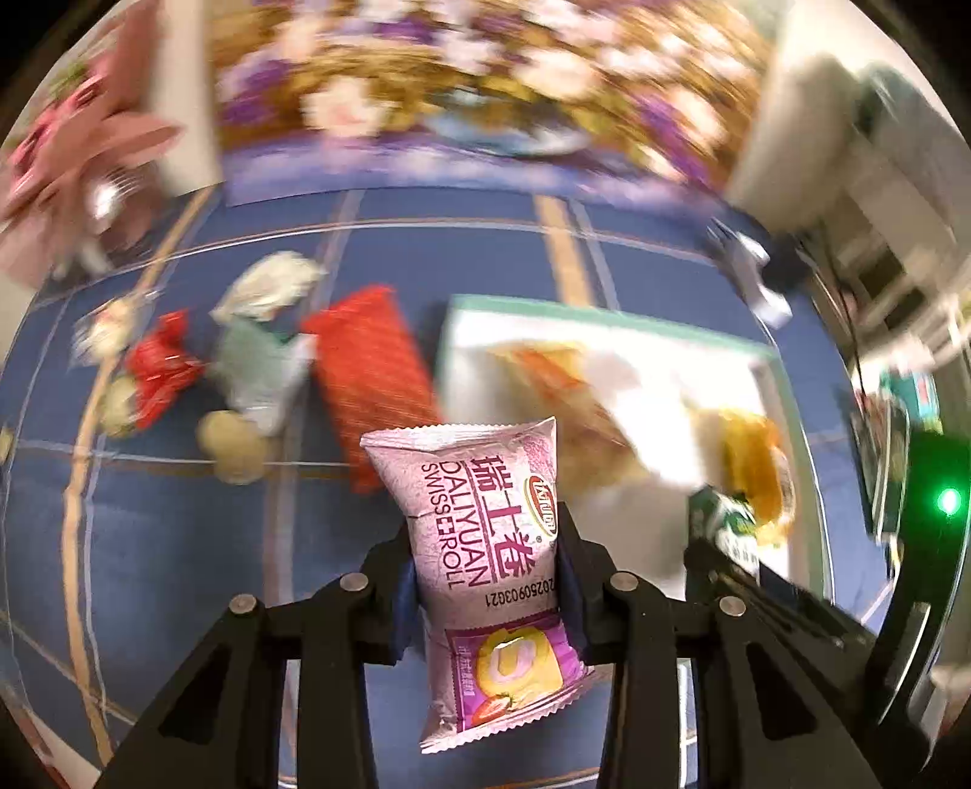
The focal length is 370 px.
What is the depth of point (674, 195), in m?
0.338
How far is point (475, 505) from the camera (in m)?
0.097
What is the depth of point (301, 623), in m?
0.068
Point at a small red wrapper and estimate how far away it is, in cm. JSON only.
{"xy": [369, 368], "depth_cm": 20.4}
